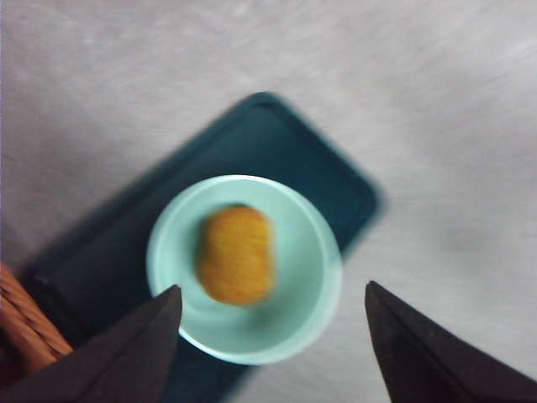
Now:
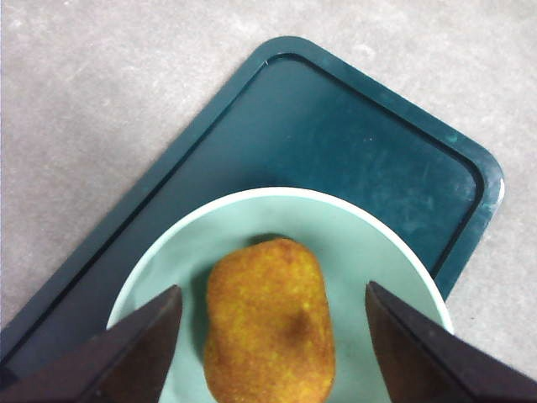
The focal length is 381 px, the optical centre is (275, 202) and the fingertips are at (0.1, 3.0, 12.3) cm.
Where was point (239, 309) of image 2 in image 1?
[224, 238]
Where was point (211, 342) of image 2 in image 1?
[209, 255]
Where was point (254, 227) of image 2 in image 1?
[234, 198]
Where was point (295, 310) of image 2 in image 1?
[253, 244]
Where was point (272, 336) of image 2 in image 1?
[240, 255]
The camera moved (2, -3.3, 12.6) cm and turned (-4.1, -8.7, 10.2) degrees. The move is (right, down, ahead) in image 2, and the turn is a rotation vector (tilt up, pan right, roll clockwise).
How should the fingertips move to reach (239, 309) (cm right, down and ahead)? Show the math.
Match in image 1: (224, 238)
Lens distortion: small
Without the rotation = (224, 238) rotated by (4.1, 8.7, -10.2) degrees = (287, 214)
Disparity in y = 214 - 309 = -95 px
Pixels from centre = 214 - 202 = 12 px
Depth = (focal length * move down - pixels from centre * move ahead) / disparity = (381 * (-3.3) - 12 * 12.6) / (-95) = (-1257.3 - 151.2) / (-95) = -1408.5 / (-95) = 14.8 cm
Right of the camera = (x - centre x) * depth / focal length = (239 - 275) * 14.8 / 381 = -1.4 cm
Down from the camera = (y - centre y) * depth / focal length = (309 - 202) * 14.8 / 381 = 4.2 cm
From the fingertips = (right, down, depth) - fingertips = (-1.4, 4.2, 14.8) - (0.1, 3.0, 12.3) = (-1.5, 1.2, 2.5) cm
Between the fingers? no
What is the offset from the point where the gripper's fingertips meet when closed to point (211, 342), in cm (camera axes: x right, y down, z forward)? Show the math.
Match in image 1: (209, 255)
Lens distortion: small
Without the rotation = (209, 255) rotated by (4.1, 8.7, -10.2) degrees = (275, 233)
Disparity in y = 233 - 342 = -109 px
Pixels from centre = 233 - 202 = 31 px
Depth = (focal length * move down - pixels from centre * move ahead) / disparity = (381 * (-3.3) - 31 * 12.6) / (-109) = (-1257.3 - 390.6) / (-109) = -1647.9 / (-109) = 15.1 cm
Right of the camera = (x - centre x) * depth / focal length = (211 - 275) * 15.1 / 381 = -2.5 cm
Down from the camera = (y - centre y) * depth / focal length = (342 - 202) * 15.1 / 381 = 5.5 cm
From the fingertips = (right, down, depth) - fingertips = (-2.5, 5.5, 15.1) - (0.1, 3.0, 12.3) = (-2.6, 2.5, 2.8) cm
Between the fingers? no
